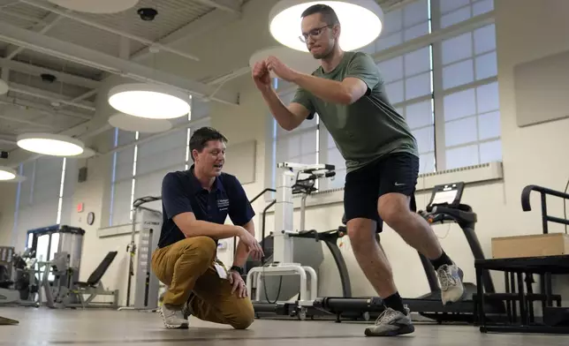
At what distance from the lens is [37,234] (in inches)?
543

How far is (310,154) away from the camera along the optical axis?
790 cm

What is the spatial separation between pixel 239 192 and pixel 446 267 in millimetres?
1097

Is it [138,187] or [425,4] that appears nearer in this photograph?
[425,4]

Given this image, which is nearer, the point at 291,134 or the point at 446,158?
the point at 446,158

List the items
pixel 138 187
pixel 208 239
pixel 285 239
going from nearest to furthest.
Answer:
pixel 208 239
pixel 285 239
pixel 138 187

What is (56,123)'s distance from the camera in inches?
533

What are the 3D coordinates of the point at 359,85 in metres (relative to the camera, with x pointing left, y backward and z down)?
(-0.28, -2.20, -0.33)

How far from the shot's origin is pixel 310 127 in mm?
7977

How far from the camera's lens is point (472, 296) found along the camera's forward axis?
4.48 metres

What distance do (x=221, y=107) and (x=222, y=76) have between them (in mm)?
546

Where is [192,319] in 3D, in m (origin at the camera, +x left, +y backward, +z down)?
(0.66, -4.21, 1.05)

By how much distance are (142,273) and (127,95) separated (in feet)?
12.0

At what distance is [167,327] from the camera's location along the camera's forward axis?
2.69 m

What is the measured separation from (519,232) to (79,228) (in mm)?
9314

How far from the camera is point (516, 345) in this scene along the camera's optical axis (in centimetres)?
184

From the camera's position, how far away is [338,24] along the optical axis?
2.42 meters

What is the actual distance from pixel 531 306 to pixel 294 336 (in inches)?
80.1

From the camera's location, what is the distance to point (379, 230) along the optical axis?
2568mm

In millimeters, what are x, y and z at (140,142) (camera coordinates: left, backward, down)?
(2784, -11352, -591)

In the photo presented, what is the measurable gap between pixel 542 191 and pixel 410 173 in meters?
1.28

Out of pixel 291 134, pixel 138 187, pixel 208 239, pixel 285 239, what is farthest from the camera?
pixel 138 187

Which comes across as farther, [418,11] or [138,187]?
[138,187]
